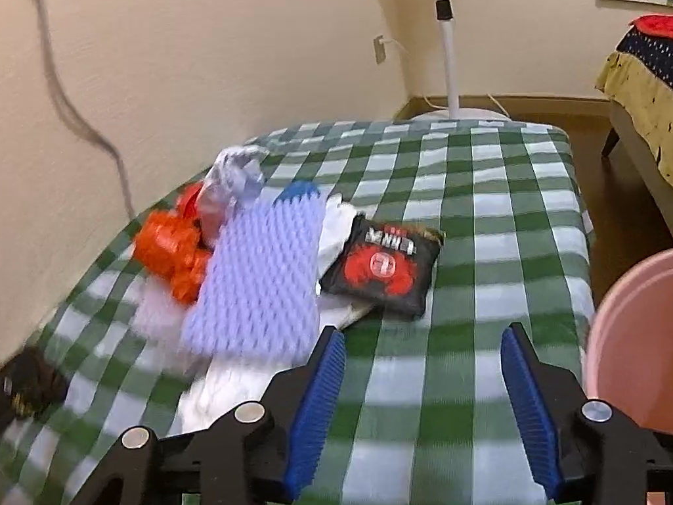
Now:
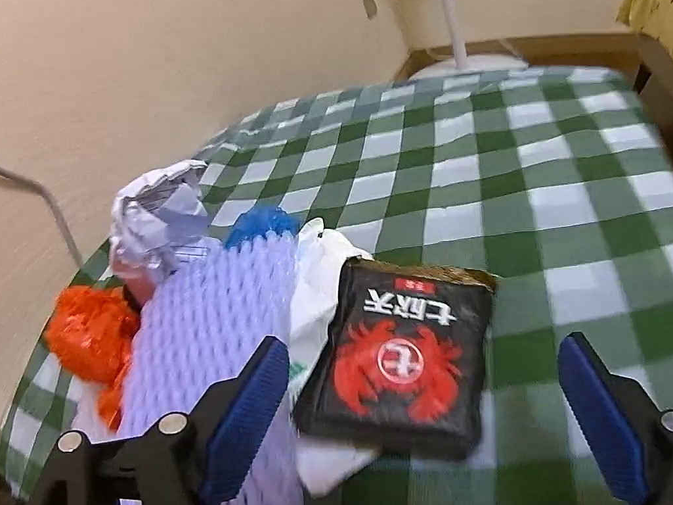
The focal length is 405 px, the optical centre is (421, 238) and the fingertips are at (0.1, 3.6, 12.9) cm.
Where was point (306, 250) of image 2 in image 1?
[329, 212]
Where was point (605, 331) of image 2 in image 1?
[504, 267]
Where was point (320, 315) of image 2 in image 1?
[337, 244]
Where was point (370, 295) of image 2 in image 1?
[369, 232]
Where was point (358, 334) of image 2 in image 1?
[360, 249]
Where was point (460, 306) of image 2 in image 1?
[420, 245]
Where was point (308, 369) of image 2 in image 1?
[328, 264]
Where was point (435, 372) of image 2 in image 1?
[401, 273]
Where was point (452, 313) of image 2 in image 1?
[415, 248]
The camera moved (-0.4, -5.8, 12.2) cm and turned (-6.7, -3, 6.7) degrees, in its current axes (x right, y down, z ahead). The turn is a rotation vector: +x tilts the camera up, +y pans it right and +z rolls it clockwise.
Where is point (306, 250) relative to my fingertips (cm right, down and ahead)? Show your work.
Match in image 1: (329, 212)
Lens distortion: small
With the camera's turn undone = (329, 212) rotated by (6.7, 3, -6.7) degrees = (345, 174)
Shift in y = 174 - 250 = -76 px
Pixels from centre = 174 - 238 = -64 px
Depth = (focal length × move down - pixels from centre × move ahead) / shift = (405 × (-5.8) - (-64) × 12.2) / (-76) = (-2349 - (-780.8)) / (-76) = -1568.2 / (-76) = 20.6 cm
Right of the camera ≈ -6.1 cm
Down from the camera ≈ 0.6 cm
From the fingertips = (right, down, depth) - fingertips = (-6.1, 0.6, 20.6) - (0.1, 3.6, 12.9) = (-6.2, -3.0, 7.7) cm
Would the fingertips close on that exact spot? no
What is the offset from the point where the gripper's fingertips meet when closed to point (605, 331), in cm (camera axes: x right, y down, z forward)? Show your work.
Match in image 1: (504, 267)
Lens distortion: too large to triangulate
Estimated depth ≈ 14.8 cm
Right of the camera ≈ 7.4 cm
Down from the camera ≈ 3.7 cm
From the fingertips = (right, down, depth) - fingertips = (7.4, 3.7, 14.8) - (0.1, 3.6, 12.9) = (7.3, 0.1, 1.9) cm
Would the fingertips close on that exact spot? no
